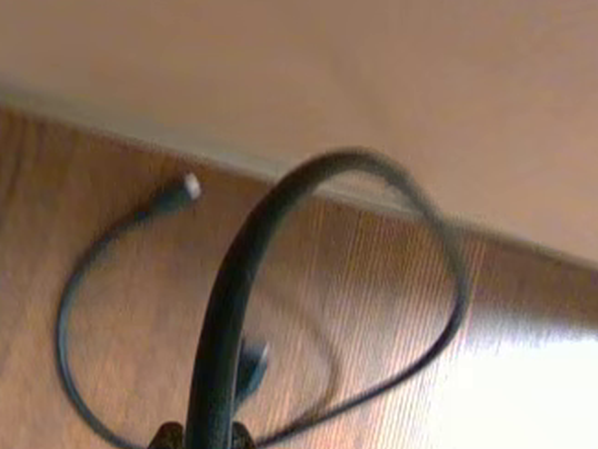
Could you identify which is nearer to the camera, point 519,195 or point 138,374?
point 519,195

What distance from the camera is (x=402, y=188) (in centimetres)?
35.9

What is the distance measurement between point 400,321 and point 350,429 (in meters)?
0.07

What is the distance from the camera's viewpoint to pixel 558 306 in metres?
0.39

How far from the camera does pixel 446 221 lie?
0.39m

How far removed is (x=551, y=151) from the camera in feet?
0.82

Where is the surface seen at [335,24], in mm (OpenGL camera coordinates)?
(11, 65, -200)

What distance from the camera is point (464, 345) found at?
0.38 m

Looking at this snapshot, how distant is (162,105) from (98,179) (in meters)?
0.08

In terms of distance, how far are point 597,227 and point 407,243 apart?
103 mm

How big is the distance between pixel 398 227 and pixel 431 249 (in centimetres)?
2.4

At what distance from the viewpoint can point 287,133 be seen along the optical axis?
0.31 meters

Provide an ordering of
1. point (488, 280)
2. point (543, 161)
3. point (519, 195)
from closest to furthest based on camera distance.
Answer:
point (543, 161) < point (519, 195) < point (488, 280)

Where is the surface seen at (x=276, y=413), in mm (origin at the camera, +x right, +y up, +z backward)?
(-14, -113, -357)

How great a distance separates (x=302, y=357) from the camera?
1.198ft

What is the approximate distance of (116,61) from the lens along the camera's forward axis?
0.888 ft

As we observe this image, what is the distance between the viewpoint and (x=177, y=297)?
36.0 centimetres

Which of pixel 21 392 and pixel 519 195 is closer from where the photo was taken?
pixel 519 195

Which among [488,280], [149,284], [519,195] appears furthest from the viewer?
[488,280]

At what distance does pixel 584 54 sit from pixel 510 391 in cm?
25.3

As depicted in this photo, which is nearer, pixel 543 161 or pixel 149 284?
pixel 543 161

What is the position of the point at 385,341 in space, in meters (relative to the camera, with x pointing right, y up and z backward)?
(0.051, -0.071, -0.374)

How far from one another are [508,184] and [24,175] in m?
0.28
